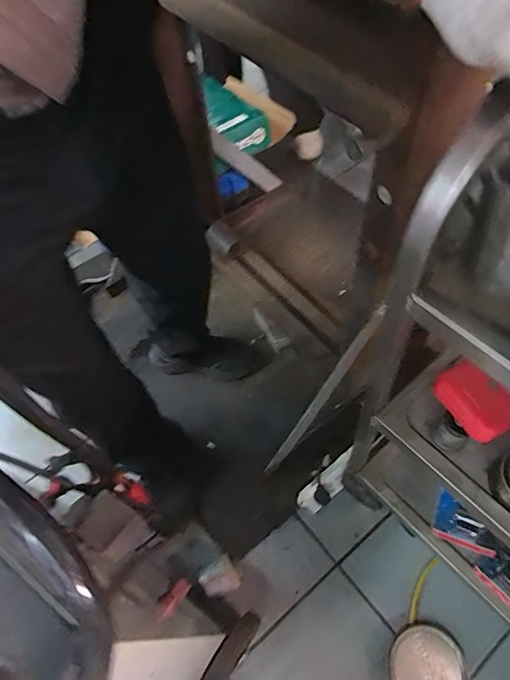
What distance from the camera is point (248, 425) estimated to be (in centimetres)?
115.1

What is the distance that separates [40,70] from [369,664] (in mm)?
1051

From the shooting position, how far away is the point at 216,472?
107.0cm

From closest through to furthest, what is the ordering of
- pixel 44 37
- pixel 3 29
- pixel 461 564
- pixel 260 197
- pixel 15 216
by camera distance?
pixel 3 29, pixel 44 37, pixel 15 216, pixel 461 564, pixel 260 197

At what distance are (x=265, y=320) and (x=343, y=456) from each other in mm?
421

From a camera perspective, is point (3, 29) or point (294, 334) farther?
point (294, 334)

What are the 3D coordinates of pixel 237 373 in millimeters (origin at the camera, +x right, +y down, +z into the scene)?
(-45, 89, 1201)

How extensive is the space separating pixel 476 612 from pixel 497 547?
200 mm

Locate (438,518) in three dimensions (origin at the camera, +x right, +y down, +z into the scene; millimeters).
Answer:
(338, 329, 801)

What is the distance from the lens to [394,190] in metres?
0.562

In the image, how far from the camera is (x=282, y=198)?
1504mm

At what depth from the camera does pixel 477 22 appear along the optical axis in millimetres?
275

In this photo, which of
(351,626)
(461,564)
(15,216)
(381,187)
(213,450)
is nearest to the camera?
(15,216)

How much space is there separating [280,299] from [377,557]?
668 millimetres

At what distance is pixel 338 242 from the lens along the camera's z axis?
1439 millimetres

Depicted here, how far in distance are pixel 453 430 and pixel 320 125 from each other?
4.270 feet

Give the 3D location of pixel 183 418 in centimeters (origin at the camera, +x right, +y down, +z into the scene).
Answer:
(-17.4, 19.5, 111.1)

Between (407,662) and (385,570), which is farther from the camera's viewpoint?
(385,570)

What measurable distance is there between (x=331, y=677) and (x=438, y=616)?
0.247m

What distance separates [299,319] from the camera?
1188mm

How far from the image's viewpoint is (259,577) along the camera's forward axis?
3.092 ft

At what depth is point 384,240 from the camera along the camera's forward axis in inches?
24.93

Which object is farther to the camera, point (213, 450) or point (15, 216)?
point (213, 450)
